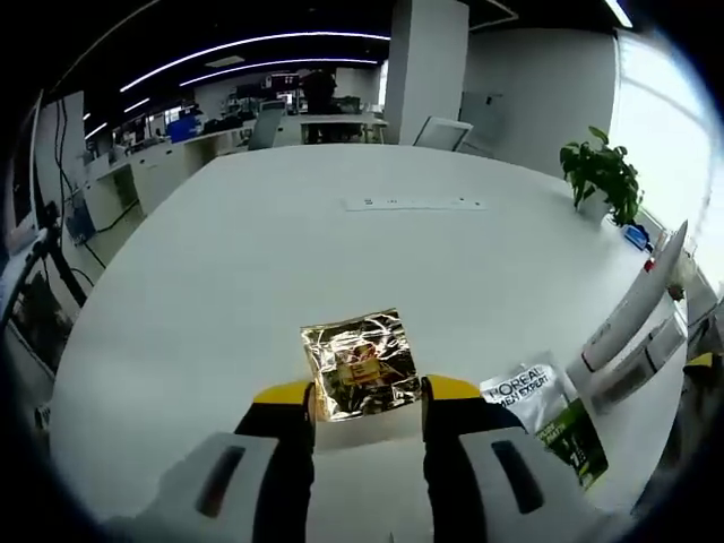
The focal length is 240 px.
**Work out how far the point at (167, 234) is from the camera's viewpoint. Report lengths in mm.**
299mm or so.

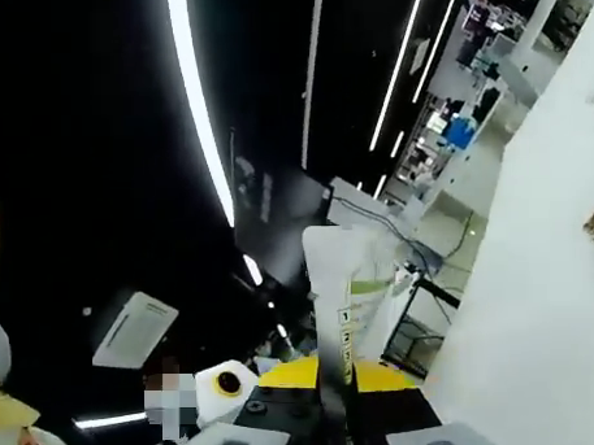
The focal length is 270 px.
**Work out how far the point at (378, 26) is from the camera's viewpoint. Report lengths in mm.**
3385mm or so.

